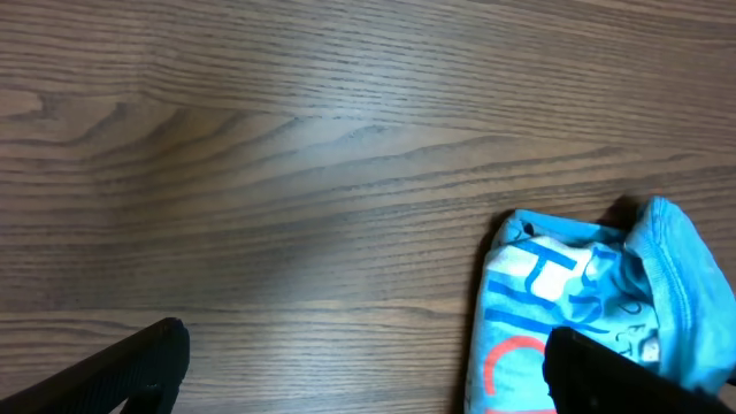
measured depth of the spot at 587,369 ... 3 in
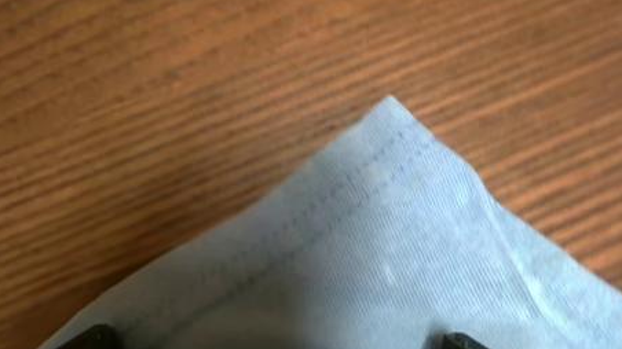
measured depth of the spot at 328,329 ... 4 in
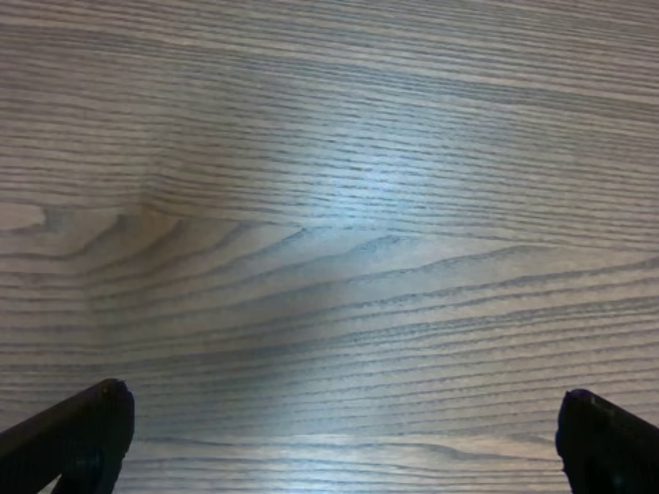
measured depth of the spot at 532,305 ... 11 in
